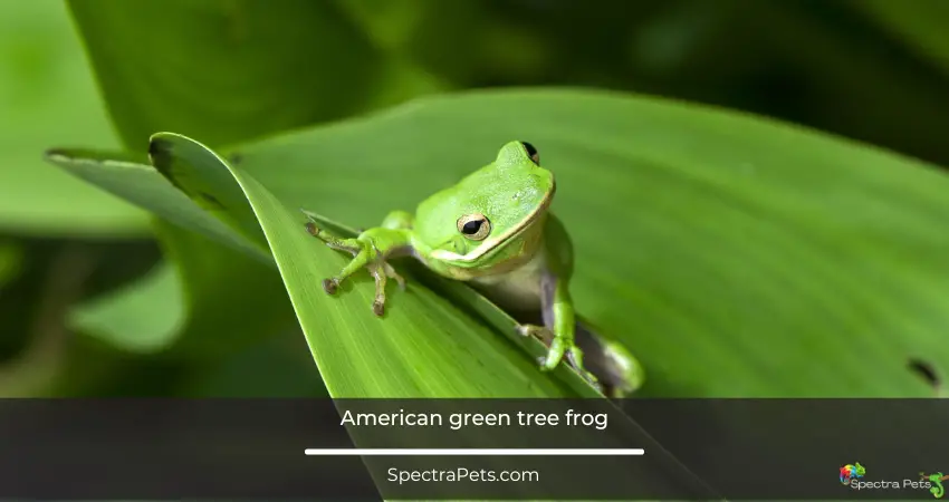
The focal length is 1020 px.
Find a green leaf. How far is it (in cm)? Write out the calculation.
Pixel: (350, 321)
Opposite edges: (152, 154), (591, 392)
Size in the image = sqrt((591 - 152)^2 + (392 - 154)^2) = 499 px
Real size ≈ 4.7 cm
Distance from the camera = focal length * real size / size in the image = 1020 * 4.7 / 499 = 9.6 cm
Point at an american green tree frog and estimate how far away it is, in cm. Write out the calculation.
Pixel: (497, 258)
Opposite edges: (313, 221), (641, 368)
Size in the image = sqrt((641 - 313)^2 + (368 - 221)^2) = 359 px
Real size ≈ 4.2 cm
Distance from the camera = focal length * real size / size in the image = 1020 * 4.2 / 359 = 11.9 cm
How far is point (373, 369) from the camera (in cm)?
9.2
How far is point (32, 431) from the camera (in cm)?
15.5
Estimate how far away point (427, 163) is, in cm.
13.0
